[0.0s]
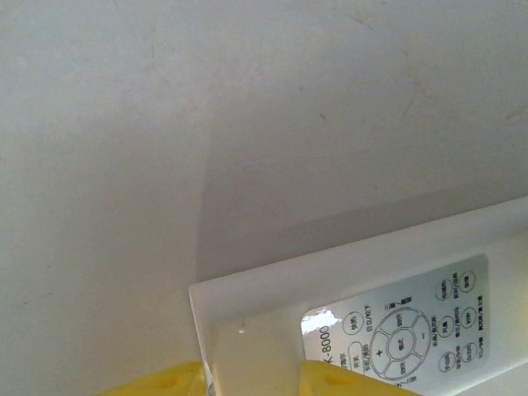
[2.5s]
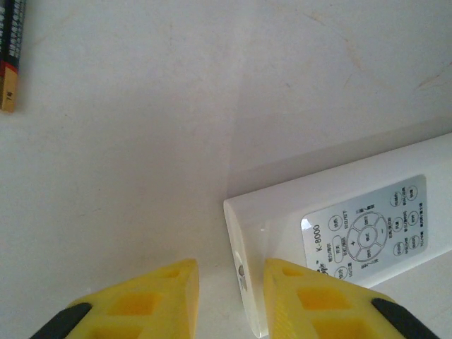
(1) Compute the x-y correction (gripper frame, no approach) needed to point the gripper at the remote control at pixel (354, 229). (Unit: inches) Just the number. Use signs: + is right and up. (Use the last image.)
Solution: [+1.8, +0.3]
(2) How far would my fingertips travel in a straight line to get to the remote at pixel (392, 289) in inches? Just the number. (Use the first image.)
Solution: 1.6
